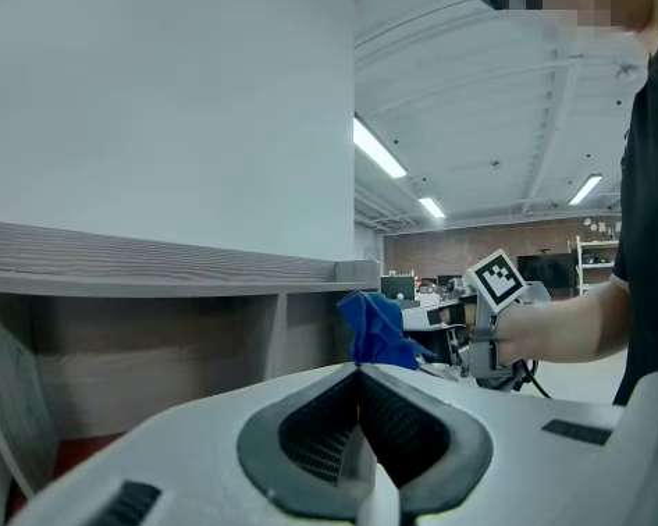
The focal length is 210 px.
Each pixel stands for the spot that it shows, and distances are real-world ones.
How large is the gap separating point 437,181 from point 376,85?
2239mm

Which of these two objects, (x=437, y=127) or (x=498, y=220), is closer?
(x=437, y=127)

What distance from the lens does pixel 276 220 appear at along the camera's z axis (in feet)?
1.354

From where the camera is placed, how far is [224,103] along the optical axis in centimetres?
32.0

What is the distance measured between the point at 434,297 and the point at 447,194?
2.390 metres

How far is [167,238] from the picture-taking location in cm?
26.7

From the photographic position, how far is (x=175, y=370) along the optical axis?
26.1 cm

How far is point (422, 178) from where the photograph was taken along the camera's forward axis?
3.175 metres

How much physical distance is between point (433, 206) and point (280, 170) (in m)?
3.844

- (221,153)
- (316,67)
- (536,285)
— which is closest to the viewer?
(221,153)

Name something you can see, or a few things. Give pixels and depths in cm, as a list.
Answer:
- cloth (376, 331): 25.3 cm

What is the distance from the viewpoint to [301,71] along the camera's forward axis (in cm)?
46.2

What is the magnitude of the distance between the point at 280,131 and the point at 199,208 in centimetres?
25.4

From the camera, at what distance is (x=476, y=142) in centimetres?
204.3

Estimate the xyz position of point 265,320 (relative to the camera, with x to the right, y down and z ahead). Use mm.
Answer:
(-87, 77, 275)

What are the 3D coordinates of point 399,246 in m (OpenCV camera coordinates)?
(1.665, -0.380, 4.737)

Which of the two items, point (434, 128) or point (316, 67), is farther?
point (434, 128)

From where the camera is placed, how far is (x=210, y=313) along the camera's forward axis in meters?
0.311
